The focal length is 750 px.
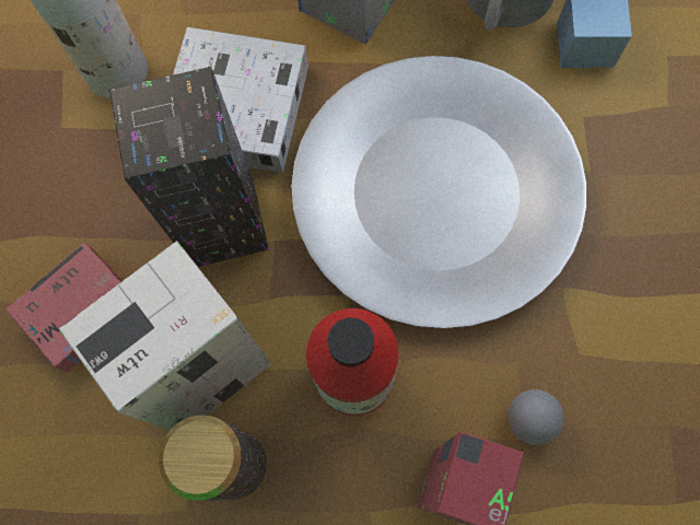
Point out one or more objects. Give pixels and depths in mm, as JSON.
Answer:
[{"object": "box", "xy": [189, 165], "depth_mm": 474}, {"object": "plate", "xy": [439, 191], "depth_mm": 665}, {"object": "ball", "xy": [536, 417], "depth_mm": 567}]

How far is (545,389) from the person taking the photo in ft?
2.016

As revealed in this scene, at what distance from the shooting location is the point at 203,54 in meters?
0.676

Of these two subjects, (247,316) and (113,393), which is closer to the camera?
(113,393)

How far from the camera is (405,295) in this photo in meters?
0.627

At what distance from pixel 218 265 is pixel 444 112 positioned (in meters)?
0.248

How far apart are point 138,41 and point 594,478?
0.570 meters

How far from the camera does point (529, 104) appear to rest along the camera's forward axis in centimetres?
67.3

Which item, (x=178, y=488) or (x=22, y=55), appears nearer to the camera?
(x=178, y=488)

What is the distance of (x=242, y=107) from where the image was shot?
659mm

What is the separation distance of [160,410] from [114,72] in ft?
1.063

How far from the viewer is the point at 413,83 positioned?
27.03 inches

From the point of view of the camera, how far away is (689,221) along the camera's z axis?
65.5 centimetres

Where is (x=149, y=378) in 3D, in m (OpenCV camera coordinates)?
(-0.122, 0.071, 0.455)

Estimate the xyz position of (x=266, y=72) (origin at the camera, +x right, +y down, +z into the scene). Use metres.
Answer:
(-0.075, -0.170, 0.669)

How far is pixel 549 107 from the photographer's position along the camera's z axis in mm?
668

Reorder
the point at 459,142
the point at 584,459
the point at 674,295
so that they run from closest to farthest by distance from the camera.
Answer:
the point at 584,459 → the point at 674,295 → the point at 459,142

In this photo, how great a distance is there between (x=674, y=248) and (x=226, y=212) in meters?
0.385
